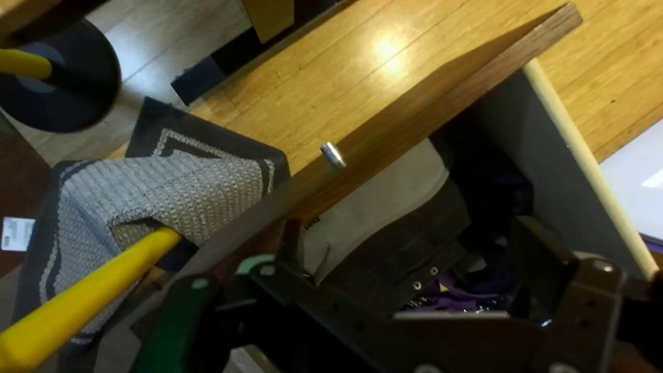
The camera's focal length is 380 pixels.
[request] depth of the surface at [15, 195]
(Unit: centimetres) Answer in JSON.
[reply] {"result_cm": 114.8}
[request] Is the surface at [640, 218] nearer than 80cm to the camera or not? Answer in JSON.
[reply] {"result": false}
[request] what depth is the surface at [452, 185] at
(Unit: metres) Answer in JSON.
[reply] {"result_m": 0.364}
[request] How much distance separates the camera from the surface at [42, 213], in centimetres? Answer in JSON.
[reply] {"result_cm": 113.3}
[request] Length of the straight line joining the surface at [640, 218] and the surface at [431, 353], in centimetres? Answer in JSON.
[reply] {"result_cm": 120.5}
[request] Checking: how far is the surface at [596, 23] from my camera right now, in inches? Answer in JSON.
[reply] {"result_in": 45.5}
